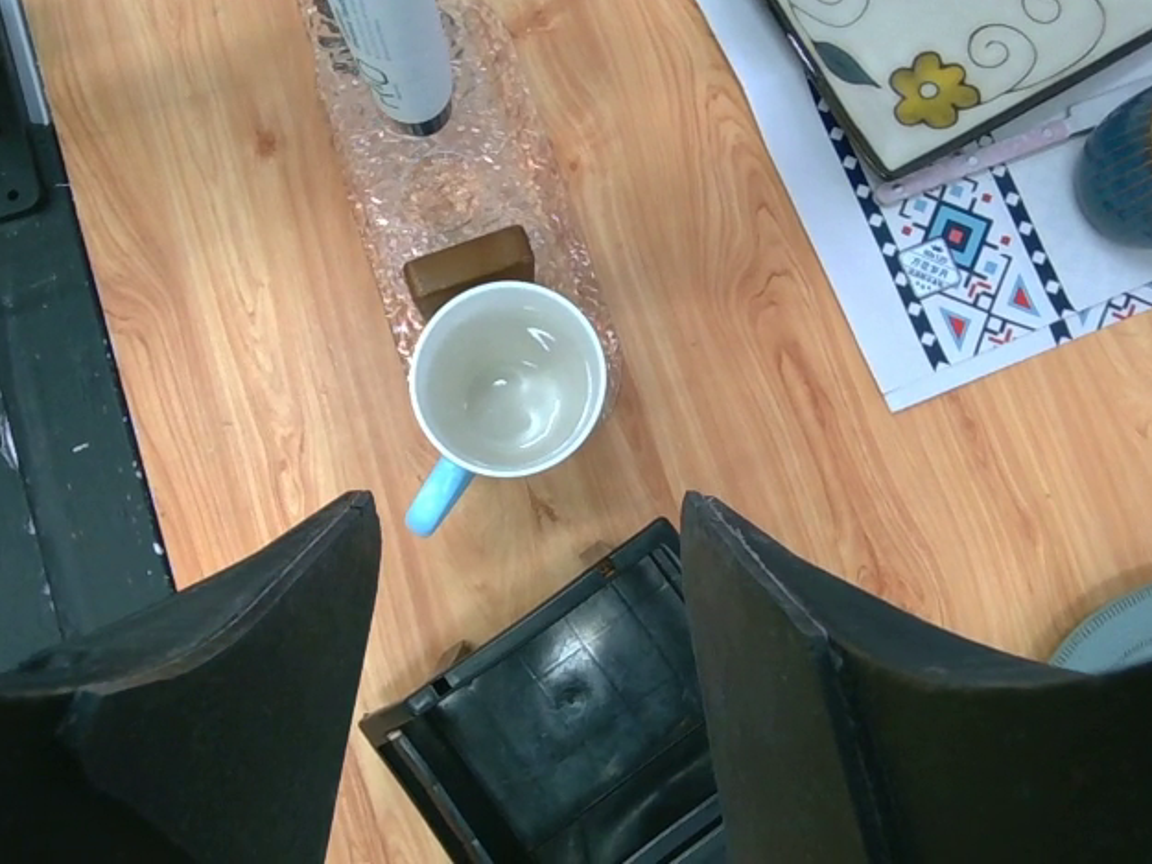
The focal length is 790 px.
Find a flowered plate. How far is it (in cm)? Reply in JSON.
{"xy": [937, 54], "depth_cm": 44.3}
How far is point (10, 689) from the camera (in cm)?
4.7
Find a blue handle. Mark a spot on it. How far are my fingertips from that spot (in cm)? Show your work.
Where the fingertips would meet: at (498, 513), depth ≈ 14.9 cm
Blue handle: at (448, 481), depth ≈ 33.2 cm
Forward = object depth - fingertip depth = 33.2 - 14.9 = 18.3 cm
Right of the fingertips ≈ -2.8 cm
Down from the fingertips ≈ 0.9 cm
Distance = sqrt(forward^2 + right^2 + down^2) = sqrt(18.3^2 + (-2.8)^2 + 0.9^2) = 18.5 cm
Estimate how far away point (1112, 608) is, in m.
0.405
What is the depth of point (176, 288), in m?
0.447
